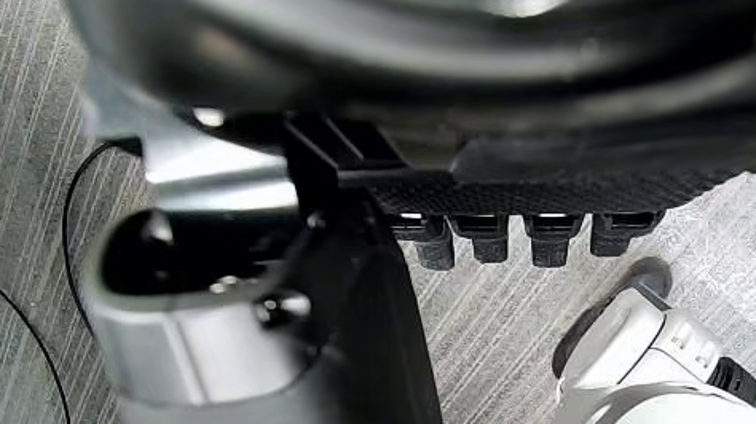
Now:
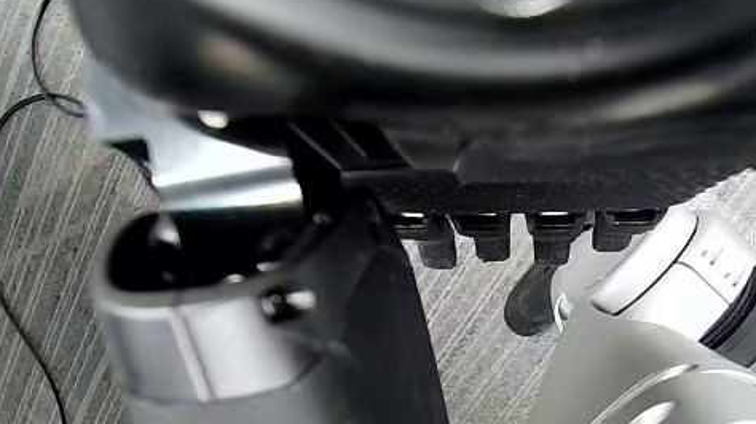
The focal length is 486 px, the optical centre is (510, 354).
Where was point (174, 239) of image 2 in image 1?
on the gripper
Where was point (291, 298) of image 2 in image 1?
on the gripper
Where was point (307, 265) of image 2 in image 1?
on the gripper
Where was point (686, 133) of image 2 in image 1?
on the gripper
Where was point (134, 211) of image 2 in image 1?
hidden
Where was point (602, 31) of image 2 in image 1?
on the gripper
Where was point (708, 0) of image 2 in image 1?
on the gripper
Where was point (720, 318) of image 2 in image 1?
out of view
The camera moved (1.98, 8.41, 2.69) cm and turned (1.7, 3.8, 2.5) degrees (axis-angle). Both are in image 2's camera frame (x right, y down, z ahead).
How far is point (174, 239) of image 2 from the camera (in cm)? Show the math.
Same point in image 1: it moves with the camera, so can't triangulate
Depth by eye ~ 5.1 cm
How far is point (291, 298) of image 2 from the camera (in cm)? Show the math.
Same point in image 1: it moves with the camera, so can't triangulate
Depth by eye ~ 4.6 cm
